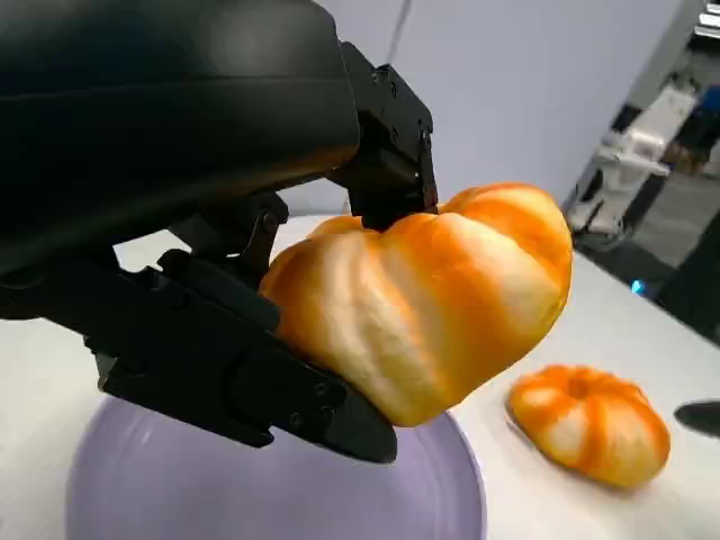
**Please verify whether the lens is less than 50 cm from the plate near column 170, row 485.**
yes

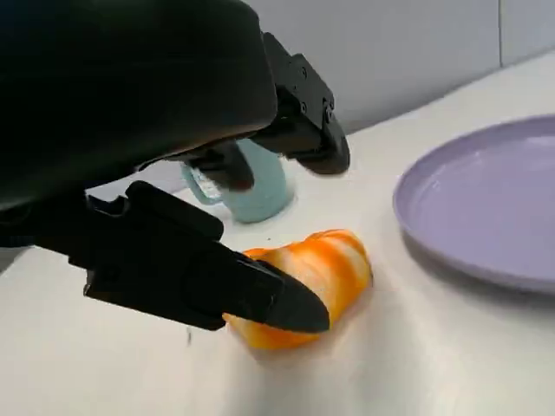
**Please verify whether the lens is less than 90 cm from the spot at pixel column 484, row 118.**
yes

